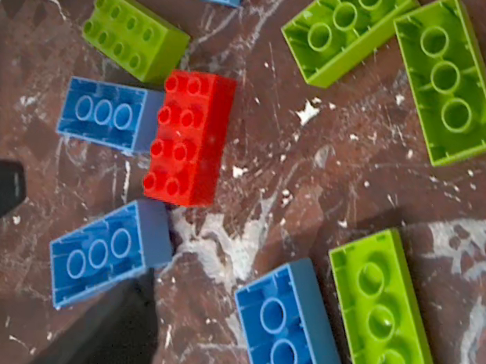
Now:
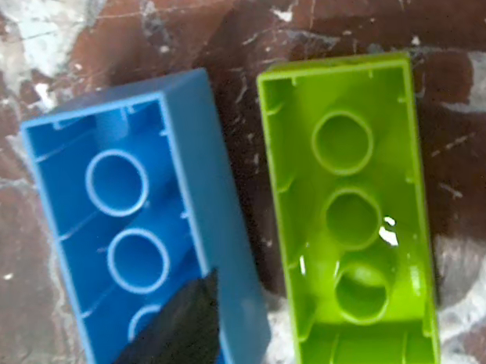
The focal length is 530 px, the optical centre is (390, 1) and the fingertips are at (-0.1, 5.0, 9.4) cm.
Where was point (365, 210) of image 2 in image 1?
[385, 317]
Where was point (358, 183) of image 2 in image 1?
[380, 302]
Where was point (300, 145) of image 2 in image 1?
[351, 286]
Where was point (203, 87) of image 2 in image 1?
[309, 266]
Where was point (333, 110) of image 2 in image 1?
[364, 264]
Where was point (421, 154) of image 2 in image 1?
[409, 280]
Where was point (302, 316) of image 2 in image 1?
out of view
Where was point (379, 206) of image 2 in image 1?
[392, 313]
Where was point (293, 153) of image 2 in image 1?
[348, 291]
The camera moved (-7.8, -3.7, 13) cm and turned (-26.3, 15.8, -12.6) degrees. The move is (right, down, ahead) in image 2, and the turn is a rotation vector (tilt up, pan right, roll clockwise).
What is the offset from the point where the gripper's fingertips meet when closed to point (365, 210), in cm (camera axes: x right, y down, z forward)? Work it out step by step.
Match in image 1: (385, 317)
Lens distortion: small, but non-square pixels can throw off triangulation
Depth by eye: about 11.6 cm
Right of the camera: about -0.5 cm
Down from the camera: about 4.3 cm
Offset = (right, down, depth) - fingertips = (-0.5, 4.3, 11.6) - (-0.1, 5.0, 9.4) = (-0.4, -0.7, 2.2) cm
If I closed now, would that point be between the fingertips? no
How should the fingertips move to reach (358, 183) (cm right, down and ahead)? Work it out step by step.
Match in image 1: (380, 302)
Lens distortion: small, but non-square pixels can throw off triangulation
Depth by eye: about 11.5 cm
Right of the camera: about -0.7 cm
Down from the camera: about 3.7 cm
Offset = (right, down, depth) - fingertips = (-0.7, 3.7, 11.5) - (-0.1, 5.0, 9.4) = (-0.6, -1.3, 2.1) cm
If I closed now, would that point be between the fingertips? no
